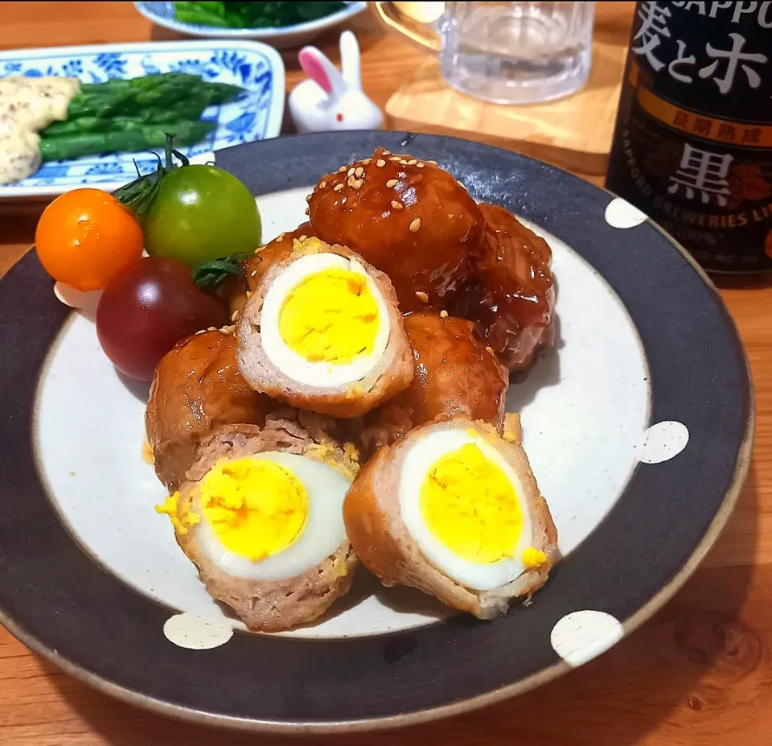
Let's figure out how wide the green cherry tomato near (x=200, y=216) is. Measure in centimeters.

3.6 centimeters.

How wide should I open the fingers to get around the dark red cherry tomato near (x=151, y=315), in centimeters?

3.3 centimeters.

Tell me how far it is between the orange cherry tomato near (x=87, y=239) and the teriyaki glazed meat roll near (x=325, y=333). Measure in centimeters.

9.2 centimeters.

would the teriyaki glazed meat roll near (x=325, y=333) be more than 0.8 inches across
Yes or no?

Yes.

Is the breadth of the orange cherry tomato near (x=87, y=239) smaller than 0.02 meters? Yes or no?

No.

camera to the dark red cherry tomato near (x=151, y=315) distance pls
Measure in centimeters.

33.4 centimeters.

